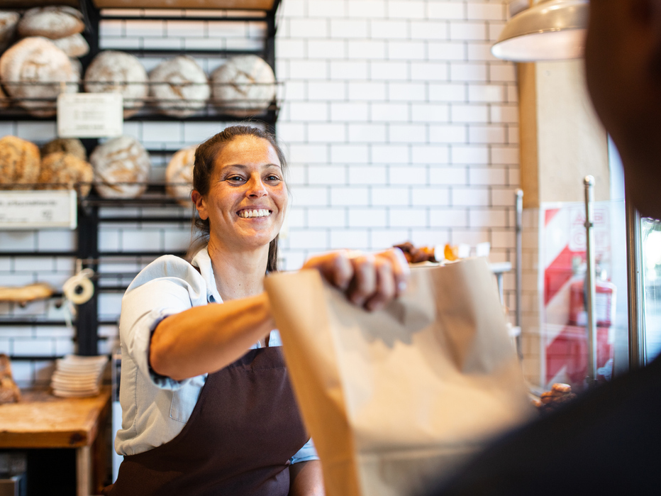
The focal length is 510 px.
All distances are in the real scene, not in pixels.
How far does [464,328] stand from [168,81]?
2.52 metres

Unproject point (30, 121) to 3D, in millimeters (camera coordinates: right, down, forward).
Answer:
(-1718, -722, 2894)

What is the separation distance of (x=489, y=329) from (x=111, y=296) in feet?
9.06

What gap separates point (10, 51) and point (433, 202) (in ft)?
8.04

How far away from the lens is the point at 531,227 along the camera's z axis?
3.07 metres

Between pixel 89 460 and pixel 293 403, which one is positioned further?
pixel 89 460

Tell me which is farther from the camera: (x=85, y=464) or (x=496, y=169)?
(x=496, y=169)

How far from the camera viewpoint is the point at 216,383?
1231 mm

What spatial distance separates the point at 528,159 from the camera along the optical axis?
3.12 metres

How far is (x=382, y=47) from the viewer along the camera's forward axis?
3.16m

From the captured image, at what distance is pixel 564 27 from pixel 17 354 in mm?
3143

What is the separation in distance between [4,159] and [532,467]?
287cm

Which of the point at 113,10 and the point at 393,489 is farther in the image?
the point at 113,10

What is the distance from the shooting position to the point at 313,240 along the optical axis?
3107 millimetres

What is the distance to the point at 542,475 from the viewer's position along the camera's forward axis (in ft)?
0.88

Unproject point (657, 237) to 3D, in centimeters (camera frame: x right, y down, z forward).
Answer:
(101, -3, 157)

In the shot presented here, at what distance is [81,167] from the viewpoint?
255 centimetres

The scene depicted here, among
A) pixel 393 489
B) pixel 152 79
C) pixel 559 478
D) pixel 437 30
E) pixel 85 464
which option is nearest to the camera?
pixel 559 478

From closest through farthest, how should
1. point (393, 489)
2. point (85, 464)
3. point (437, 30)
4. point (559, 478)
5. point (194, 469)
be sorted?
point (559, 478)
point (393, 489)
point (194, 469)
point (85, 464)
point (437, 30)

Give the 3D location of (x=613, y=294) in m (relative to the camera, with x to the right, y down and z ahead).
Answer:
(1.38, 0.22, 2.47)

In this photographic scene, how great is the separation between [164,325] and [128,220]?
7.34 feet

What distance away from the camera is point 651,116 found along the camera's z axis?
0.30m

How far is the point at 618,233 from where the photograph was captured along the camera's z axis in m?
2.45
